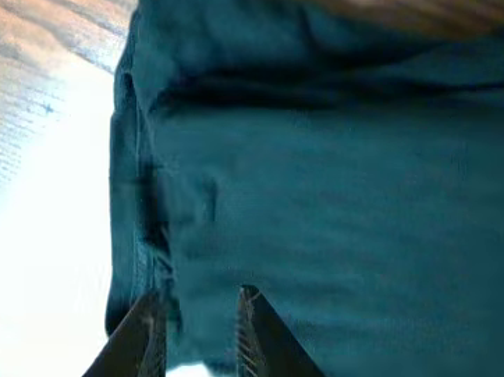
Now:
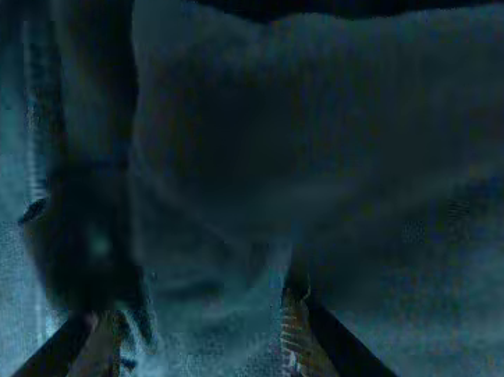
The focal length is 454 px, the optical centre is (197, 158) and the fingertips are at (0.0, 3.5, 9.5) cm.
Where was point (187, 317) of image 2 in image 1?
[181, 239]
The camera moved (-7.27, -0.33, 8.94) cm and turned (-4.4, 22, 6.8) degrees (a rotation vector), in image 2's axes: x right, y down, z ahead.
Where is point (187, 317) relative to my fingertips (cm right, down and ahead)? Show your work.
Match in image 1: (181, 239)
Lens distortion: small
Without the rotation = (181, 239) rotated by (4.4, -22, -6.8) degrees = (5, 221)
Parallax in x = 5 − 187 = -182 px
Pixels from centre = 5 − 197 = -192 px
Depth = (focal length × move right − pixels from centre × move ahead) / parallax = (454 × (-7.27) − (-192) × 8.94) / (-182) = (-3300.58 − (-1716.48)) / (-182) = -1584.1 / (-182) = 8.7 cm
Right of the camera = (x − centre x) × depth / focal length = (187 − 197) × 8.7 / 454 = -0.2 cm
Down from the camera = (y − centre y) × depth / focal length = (317 − 158) × 8.7 / 454 = 3.0 cm
From the fingertips = (right, down, depth) − fingertips = (-0.2, 3.0, 8.7) − (0.0, 3.5, 9.5) = (-0.2, -0.5, -0.8) cm
Is that point where the fingertips would close? yes
